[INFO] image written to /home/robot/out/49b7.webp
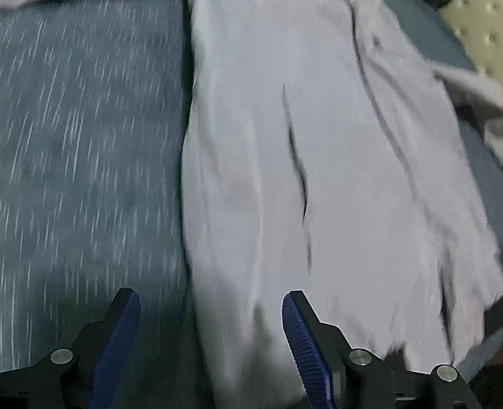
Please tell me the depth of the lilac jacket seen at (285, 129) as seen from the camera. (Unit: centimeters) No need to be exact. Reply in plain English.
The camera is 23 cm from the lilac jacket seen at (285, 129).
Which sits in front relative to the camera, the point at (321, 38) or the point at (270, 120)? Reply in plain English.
That would be the point at (270, 120).
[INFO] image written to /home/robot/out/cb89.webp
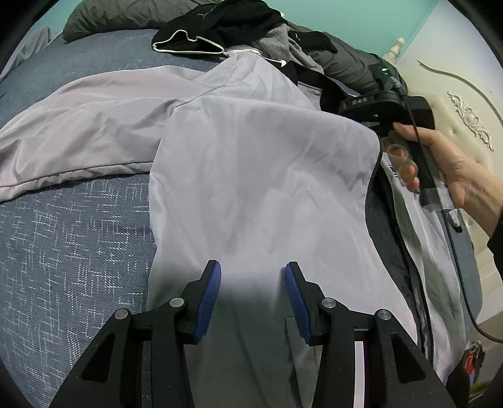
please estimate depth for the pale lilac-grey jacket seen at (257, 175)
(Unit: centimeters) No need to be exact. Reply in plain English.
Close to 14 cm.
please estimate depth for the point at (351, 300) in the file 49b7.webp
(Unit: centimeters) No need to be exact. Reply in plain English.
Maybe 20 cm.
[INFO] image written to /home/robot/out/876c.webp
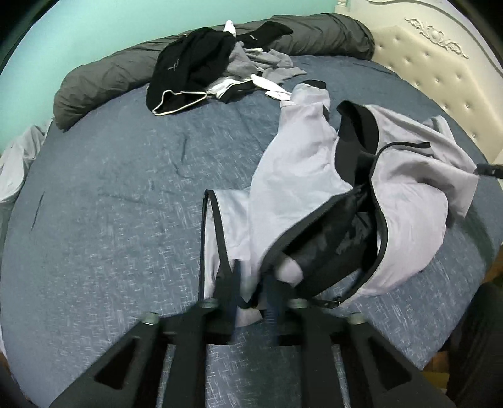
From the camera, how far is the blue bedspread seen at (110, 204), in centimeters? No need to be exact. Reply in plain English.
It's 31 cm away.
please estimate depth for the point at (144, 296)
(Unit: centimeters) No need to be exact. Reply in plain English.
Somewhere near 23 cm.
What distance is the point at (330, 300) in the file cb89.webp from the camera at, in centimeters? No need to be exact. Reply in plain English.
It's roughly 7 cm from the lens.
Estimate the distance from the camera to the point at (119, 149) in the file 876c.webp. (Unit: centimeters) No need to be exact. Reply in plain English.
Looks like 39 cm.
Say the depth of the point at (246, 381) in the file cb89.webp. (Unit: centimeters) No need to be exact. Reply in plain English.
That's 8 cm.
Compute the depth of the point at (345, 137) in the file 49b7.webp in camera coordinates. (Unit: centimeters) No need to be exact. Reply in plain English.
About 27 cm.
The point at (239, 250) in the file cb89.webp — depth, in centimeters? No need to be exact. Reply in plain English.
Close to 12 cm.
